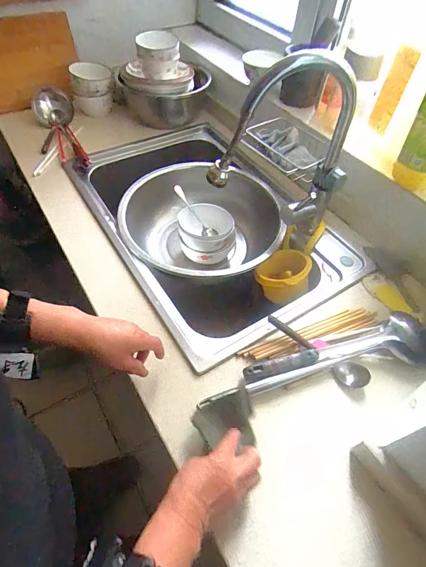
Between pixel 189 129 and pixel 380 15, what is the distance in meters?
0.528

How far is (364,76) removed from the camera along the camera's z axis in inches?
27.55

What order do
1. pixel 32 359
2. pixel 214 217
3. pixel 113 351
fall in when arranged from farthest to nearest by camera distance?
pixel 214 217
pixel 113 351
pixel 32 359

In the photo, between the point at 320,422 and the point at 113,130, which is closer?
the point at 320,422

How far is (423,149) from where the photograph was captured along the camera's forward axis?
0.580m

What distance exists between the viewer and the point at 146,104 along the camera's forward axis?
951mm

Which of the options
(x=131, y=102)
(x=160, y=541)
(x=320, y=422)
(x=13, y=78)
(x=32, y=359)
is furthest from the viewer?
(x=13, y=78)

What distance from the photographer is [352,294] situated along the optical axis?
0.659m

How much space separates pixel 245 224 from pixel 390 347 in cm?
48.5

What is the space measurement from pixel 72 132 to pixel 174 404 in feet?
2.740

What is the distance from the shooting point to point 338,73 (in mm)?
533

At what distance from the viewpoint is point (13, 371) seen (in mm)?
382

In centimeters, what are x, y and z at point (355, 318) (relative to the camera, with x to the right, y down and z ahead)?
(26.3, 6.5, 62.2)

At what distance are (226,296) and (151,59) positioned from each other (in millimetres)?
662

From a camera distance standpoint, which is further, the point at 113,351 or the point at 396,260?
the point at 396,260

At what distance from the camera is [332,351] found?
0.553 m

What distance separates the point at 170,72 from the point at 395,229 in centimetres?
72.3

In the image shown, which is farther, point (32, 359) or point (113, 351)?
point (113, 351)

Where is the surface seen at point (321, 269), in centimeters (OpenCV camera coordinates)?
(22.6, -2.9, 70.3)

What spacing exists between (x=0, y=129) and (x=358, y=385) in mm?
1170

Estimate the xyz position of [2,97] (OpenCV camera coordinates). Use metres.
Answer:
(-0.736, -0.654, 1.179)

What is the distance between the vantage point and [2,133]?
102.6 cm

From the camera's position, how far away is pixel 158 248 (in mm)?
870
